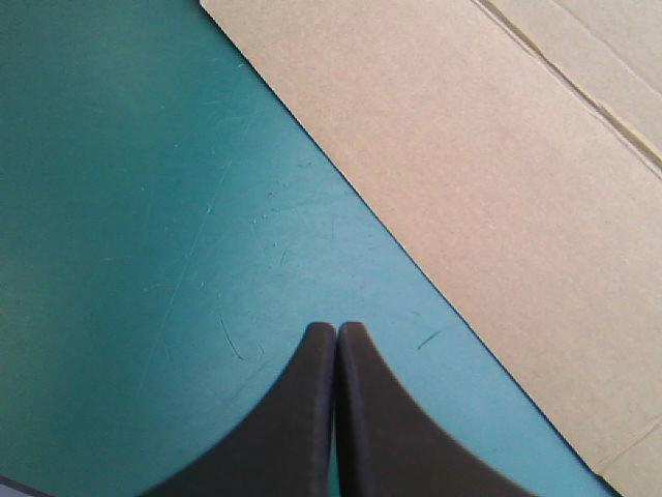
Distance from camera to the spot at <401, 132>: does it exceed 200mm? Yes
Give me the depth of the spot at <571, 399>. 204mm
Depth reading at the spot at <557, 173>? 234mm
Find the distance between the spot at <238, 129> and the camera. 241mm
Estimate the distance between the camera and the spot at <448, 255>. 222mm
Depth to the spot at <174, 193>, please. 230mm
